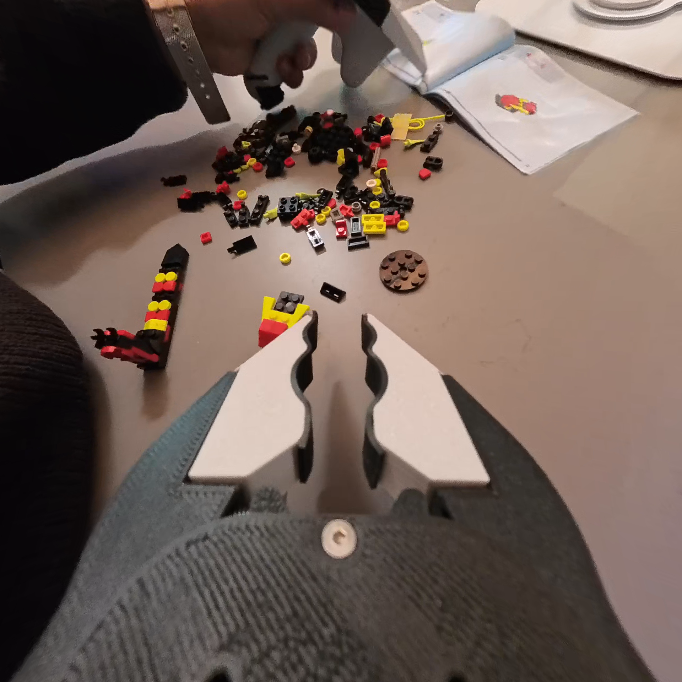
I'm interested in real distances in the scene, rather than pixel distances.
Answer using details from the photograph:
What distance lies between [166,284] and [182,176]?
12.3 cm

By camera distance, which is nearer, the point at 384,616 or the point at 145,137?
the point at 384,616

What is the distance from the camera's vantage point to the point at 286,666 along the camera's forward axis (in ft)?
0.12

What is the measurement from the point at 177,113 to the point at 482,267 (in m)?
0.36

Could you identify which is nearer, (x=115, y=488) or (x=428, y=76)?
(x=115, y=488)

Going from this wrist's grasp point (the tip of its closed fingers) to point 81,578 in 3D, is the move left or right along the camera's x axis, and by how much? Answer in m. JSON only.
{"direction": "left", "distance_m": 0.044}

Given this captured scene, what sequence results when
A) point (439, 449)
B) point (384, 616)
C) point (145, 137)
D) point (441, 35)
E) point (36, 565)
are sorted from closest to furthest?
point (384, 616) < point (439, 449) < point (36, 565) < point (441, 35) < point (145, 137)

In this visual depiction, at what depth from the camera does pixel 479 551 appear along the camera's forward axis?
0.05 metres

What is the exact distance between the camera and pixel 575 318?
0.547ft

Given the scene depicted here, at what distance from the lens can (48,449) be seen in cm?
14.6

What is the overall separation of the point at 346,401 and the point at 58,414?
158mm

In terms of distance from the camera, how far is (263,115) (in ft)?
0.94

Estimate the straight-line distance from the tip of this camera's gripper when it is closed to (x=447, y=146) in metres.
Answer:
0.19

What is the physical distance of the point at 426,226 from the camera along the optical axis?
20.8 centimetres

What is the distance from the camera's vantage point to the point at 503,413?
153 mm

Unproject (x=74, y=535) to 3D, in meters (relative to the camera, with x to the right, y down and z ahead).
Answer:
(-0.146, 0.106, 0.156)

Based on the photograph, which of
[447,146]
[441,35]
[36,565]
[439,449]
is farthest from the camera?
[441,35]

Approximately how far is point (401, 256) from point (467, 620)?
18.6 cm

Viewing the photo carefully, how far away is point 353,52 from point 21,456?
35.4cm

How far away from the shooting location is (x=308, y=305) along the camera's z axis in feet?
0.64

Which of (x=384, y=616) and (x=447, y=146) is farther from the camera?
(x=447, y=146)

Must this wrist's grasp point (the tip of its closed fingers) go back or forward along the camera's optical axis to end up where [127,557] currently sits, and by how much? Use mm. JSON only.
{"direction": "back", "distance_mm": 102}

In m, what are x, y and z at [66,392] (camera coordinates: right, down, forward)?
(-0.158, 0.030, 0.164)

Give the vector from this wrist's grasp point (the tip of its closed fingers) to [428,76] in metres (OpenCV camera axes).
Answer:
(0.077, -0.220, 0.101)

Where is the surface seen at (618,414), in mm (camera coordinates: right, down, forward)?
(140, 37, 145)

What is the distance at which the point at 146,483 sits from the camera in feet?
0.20

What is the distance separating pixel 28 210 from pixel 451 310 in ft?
1.32
